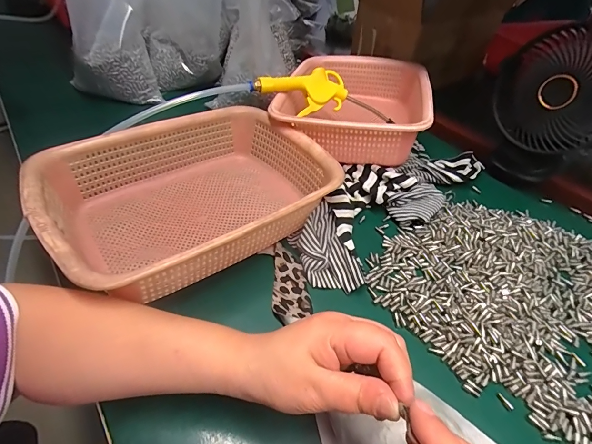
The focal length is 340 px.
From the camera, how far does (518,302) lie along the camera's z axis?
353mm

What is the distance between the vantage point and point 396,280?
1.225ft

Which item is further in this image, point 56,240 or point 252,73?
point 252,73

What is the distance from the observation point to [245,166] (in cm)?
49.8

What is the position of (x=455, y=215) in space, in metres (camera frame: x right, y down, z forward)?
(0.209, -0.009, 0.448)

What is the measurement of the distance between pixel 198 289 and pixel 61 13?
0.89 metres

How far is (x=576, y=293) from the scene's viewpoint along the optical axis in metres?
0.38

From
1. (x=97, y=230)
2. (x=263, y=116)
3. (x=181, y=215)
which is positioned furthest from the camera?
(x=263, y=116)

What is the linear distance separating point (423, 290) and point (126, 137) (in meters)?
0.38

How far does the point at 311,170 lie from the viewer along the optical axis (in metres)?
0.43

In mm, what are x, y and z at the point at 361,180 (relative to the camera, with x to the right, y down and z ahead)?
(86, -55, 452)

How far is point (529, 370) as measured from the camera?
0.31 meters

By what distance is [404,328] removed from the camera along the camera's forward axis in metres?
0.33

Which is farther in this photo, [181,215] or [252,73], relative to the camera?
[252,73]

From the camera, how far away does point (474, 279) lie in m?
0.37

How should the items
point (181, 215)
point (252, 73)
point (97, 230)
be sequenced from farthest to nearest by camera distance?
point (252, 73), point (181, 215), point (97, 230)

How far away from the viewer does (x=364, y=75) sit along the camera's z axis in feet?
2.10

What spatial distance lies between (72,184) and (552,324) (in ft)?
1.76

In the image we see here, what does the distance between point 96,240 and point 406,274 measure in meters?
0.34

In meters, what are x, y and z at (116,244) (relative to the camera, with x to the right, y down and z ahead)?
(-0.196, 0.024, 0.372)

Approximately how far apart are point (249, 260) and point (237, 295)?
4.4cm

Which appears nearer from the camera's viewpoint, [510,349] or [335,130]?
[510,349]

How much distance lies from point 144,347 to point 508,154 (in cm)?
54.4
